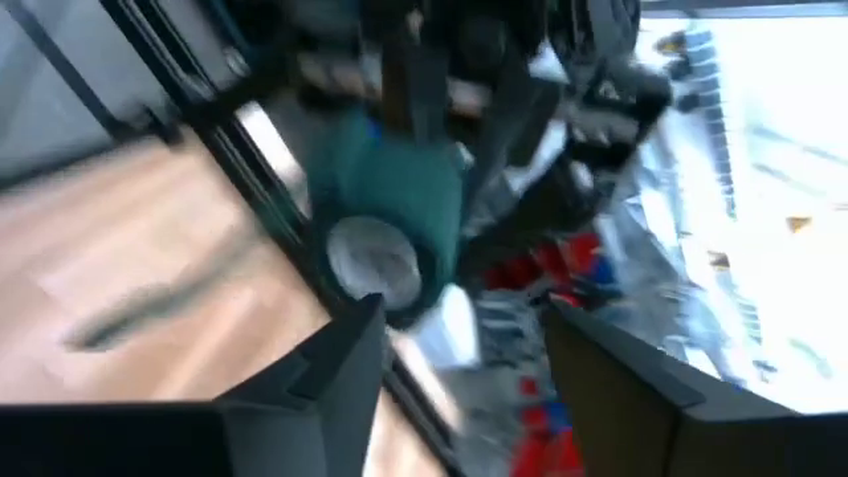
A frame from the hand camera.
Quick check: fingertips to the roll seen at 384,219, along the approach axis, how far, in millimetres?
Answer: 25mm forward.
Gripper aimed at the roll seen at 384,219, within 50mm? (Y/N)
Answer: Y
